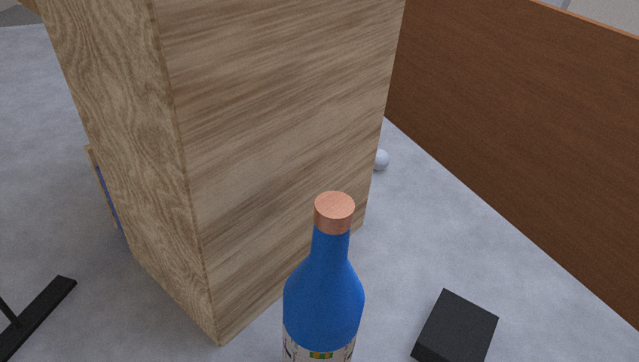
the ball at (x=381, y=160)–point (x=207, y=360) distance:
47 cm
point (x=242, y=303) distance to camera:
50 cm
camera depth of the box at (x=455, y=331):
51 cm
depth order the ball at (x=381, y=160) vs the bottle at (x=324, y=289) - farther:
the ball
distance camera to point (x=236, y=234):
42 cm
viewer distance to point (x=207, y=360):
50 cm
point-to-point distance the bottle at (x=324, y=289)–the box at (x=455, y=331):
27 cm
